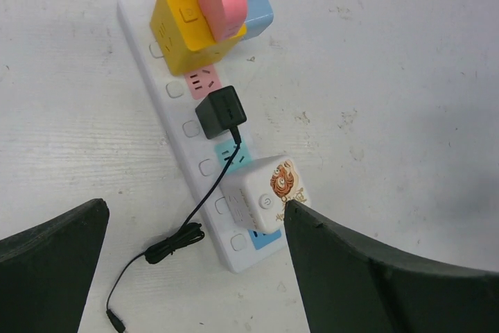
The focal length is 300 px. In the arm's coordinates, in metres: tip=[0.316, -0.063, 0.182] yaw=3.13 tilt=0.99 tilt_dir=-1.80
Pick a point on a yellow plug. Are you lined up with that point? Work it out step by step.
Yellow plug: pixel (190, 48)
Where the gripper would land, going straight down: (150, 196)
Error right in the picture ≈ 0.018 m
Error up in the picture ≈ 0.121 m
Picture right, in the arm's axes = (cos(yaw), sin(yaw)) = (cos(3.13), sin(3.13)) = (-1.000, 0.012)
Picture up, in the arm's axes = (-sin(yaw), cos(yaw)) = (-0.012, -1.000)
Move = error right × picture right + error up × picture up = 0.018 × (-1.000, 0.012) + 0.121 × (-0.012, -1.000) = (-0.019, -0.121) m
Target = tip + move = (0.316, -0.063) + (-0.019, -0.121) = (0.297, -0.184) m
Distance to move = √((-0.019)² + (-0.121)²) = 0.122 m
Lined up (within 0.02 m)? 0.122 ≥ 0.02, so no
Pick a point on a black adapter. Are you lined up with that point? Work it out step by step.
Black adapter: pixel (220, 109)
Where the gripper would land, going straight down: (150, 196)
Error right in the picture ≈ 0.048 m
Error up in the picture ≈ 0.078 m
Picture right, in the arm's axes = (cos(yaw), sin(yaw)) = (cos(3.13), sin(3.13)) = (-1.000, 0.012)
Picture up, in the arm's axes = (-sin(yaw), cos(yaw)) = (-0.012, -1.000)
Move = error right × picture right + error up × picture up = 0.048 × (-1.000, 0.012) + 0.078 × (-0.012, -1.000) = (-0.049, -0.077) m
Target = tip + move = (0.316, -0.063) + (-0.049, -0.077) = (0.267, -0.140) m
Distance to move = √((-0.049)² + (-0.077)²) = 0.091 m
Lined up (within 0.02 m)? 0.091 ≥ 0.02, so no
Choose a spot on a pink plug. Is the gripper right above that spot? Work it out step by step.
Pink plug: pixel (225, 27)
Where the gripper would land, going straight down: (150, 196)
Error right in the picture ≈ 0.037 m
Error up in the picture ≈ 0.126 m
Picture right, in the arm's axes = (cos(yaw), sin(yaw)) = (cos(3.13), sin(3.13)) = (-1.000, 0.012)
Picture up, in the arm's axes = (-sin(yaw), cos(yaw)) = (-0.012, -1.000)
Move = error right × picture right + error up × picture up = 0.037 × (-1.000, 0.012) + 0.126 × (-0.012, -1.000) = (-0.039, -0.126) m
Target = tip + move = (0.316, -0.063) + (-0.039, -0.126) = (0.277, -0.189) m
Distance to move = √((-0.039)² + (-0.126)²) = 0.132 m
Lined up (within 0.02 m)? 0.132 ≥ 0.02, so no
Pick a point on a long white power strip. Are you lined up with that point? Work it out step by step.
Long white power strip: pixel (244, 246)
Where the gripper would land, going straight down: (150, 196)
Error right in the picture ≈ 0.094 m
Error up in the picture ≈ -0.050 m
Picture right, in the arm's axes = (cos(yaw), sin(yaw)) = (cos(3.13), sin(3.13)) = (-1.000, 0.012)
Picture up, in the arm's axes = (-sin(yaw), cos(yaw)) = (-0.012, -1.000)
Move = error right × picture right + error up × picture up = 0.094 × (-1.000, 0.012) + (-0.050) × (-0.012, -1.000) = (-0.093, 0.051) m
Target = tip + move = (0.316, -0.063) + (-0.093, 0.051) = (0.223, -0.012) m
Distance to move = √((-0.093)² + 0.051²) = 0.106 m
Lined up (within 0.02 m)? 0.106 ≥ 0.02, so no
